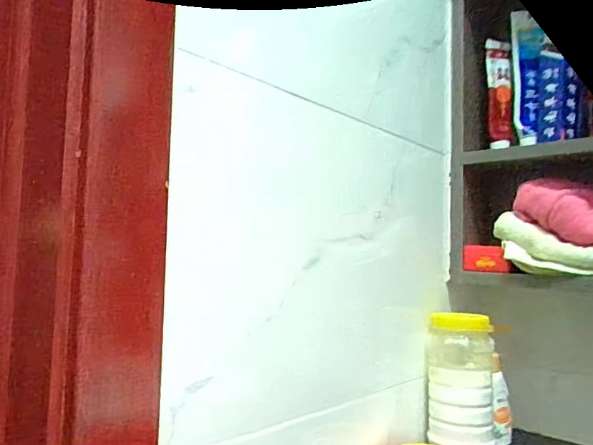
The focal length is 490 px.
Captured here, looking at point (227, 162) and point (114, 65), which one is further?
point (227, 162)

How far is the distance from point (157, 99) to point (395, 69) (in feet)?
1.890

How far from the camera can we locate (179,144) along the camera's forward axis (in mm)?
904

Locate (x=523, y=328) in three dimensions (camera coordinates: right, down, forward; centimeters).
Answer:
(49.1, 22.9, 106.8)

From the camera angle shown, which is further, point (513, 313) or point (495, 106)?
point (513, 313)

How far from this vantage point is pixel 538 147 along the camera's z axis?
63.3cm

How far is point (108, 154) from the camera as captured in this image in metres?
0.318

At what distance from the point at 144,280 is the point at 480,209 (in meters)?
0.504

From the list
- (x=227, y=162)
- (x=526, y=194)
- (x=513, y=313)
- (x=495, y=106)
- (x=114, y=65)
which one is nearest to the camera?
(x=114, y=65)

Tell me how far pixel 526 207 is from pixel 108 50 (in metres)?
0.547

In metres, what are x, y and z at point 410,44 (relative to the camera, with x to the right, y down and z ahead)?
(0.183, -0.286, 0.796)

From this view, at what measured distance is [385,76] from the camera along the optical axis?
83.6 centimetres

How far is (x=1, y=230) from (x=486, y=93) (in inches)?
25.32

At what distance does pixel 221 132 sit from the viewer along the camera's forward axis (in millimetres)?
902

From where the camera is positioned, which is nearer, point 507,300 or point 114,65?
point 114,65

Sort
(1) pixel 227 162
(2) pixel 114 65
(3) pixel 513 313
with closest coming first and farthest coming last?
(2) pixel 114 65 < (1) pixel 227 162 < (3) pixel 513 313

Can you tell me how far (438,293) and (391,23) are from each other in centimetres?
45.3

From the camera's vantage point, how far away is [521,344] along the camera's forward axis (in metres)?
1.098

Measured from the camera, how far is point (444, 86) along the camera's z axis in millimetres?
734

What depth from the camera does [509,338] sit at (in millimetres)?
1141

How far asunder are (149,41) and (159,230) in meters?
0.129

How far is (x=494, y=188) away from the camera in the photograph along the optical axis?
669 millimetres

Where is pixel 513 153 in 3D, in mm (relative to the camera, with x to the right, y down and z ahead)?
(290, -92, 662)
